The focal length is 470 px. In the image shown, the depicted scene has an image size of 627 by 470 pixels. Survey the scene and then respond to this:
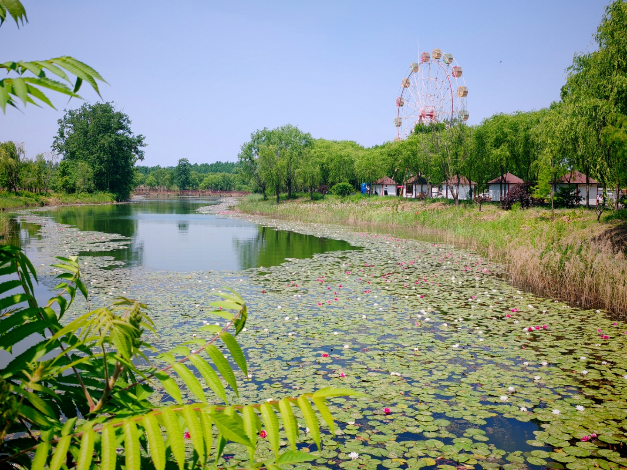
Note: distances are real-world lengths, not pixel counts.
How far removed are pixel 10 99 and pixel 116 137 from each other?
75.2m

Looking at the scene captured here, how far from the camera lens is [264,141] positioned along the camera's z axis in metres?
77.7

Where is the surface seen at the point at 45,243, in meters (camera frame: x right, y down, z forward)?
(-10.71, 0.36, 18.64)

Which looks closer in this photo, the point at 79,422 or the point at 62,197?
the point at 79,422

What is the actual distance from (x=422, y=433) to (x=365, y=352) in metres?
2.30

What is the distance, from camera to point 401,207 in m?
35.1

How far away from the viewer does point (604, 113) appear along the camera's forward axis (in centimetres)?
1397

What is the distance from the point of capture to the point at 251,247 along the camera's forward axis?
19649 millimetres

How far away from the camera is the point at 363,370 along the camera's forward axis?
6.26 meters

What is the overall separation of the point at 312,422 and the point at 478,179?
1740 inches

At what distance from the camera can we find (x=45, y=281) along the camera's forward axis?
12.1 metres

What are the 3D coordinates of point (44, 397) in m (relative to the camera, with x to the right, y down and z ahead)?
(-1.32, 0.79, 2.29)

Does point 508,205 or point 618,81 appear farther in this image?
point 508,205

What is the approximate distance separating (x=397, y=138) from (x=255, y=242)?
42.1m

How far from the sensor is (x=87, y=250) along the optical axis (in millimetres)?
17468

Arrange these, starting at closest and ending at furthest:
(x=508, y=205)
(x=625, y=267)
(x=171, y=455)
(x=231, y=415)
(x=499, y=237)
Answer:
(x=231, y=415)
(x=171, y=455)
(x=625, y=267)
(x=499, y=237)
(x=508, y=205)

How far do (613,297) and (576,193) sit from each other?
32060 millimetres

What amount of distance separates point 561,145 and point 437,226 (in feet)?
23.9

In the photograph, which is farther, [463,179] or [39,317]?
[463,179]

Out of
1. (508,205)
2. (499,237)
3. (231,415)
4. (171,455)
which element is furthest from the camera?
(508,205)

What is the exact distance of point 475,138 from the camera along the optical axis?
41.2 metres

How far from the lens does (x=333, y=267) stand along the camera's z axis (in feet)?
47.6

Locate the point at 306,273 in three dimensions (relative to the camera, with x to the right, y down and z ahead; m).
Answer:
(-0.21, 1.11, 13.45)
